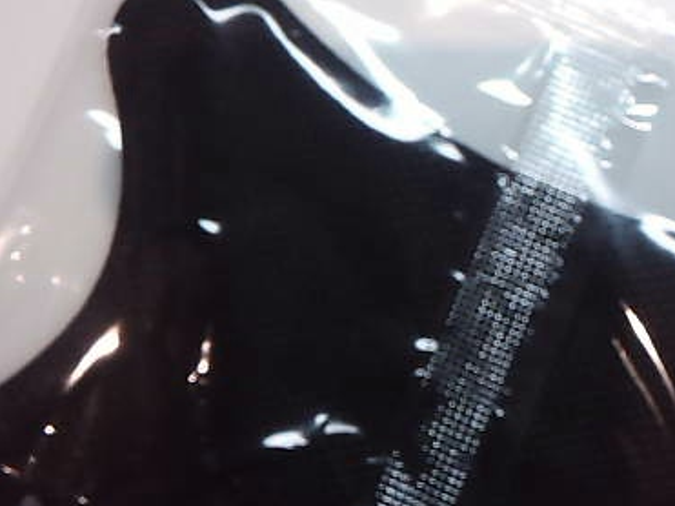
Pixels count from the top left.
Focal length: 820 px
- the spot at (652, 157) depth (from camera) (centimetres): 10.0
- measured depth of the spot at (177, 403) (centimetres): 10.5
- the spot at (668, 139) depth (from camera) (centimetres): 10.0
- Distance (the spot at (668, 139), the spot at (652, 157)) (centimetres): 0.3
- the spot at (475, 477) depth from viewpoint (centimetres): 10.0
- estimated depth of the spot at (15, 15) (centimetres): 11.2
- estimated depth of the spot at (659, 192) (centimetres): 10.0
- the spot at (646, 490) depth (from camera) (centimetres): 9.7
